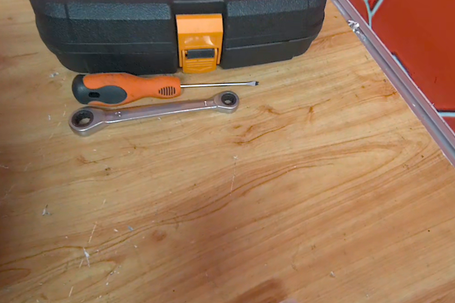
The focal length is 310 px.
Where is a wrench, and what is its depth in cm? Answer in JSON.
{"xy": [91, 119], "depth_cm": 24.4}
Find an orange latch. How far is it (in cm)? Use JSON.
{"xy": [200, 28], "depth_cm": 24.2}
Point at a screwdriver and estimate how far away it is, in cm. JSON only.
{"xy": [112, 89], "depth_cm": 24.4}
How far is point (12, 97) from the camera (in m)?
0.253
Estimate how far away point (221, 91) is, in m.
0.285
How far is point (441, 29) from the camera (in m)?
0.352
